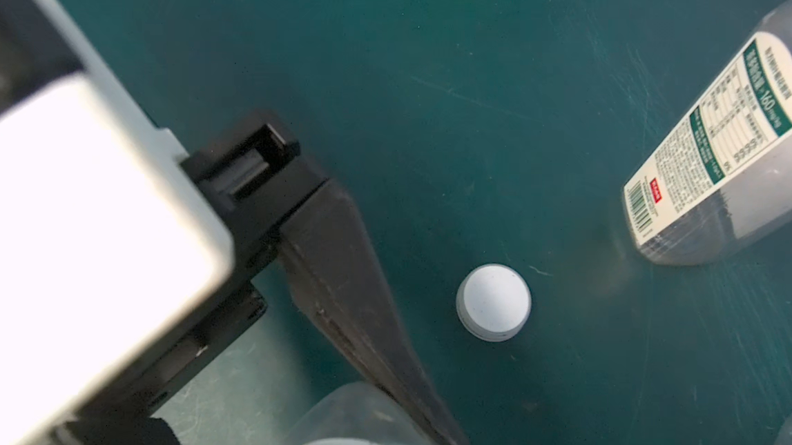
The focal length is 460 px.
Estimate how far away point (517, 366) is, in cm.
26.2
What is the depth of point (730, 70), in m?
0.203
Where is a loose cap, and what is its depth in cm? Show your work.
Position in the image: (494, 302)
Edges: (467, 276), (520, 329)
Size in the image = √((520 - 467)² + (329 - 276)²) = 75 px
Actual size ≈ 4.0 cm
Distance from the camera = focal length · actual size / size in the image = 460 · 4.0 / 75 = 24.5 cm
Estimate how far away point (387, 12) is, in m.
0.351
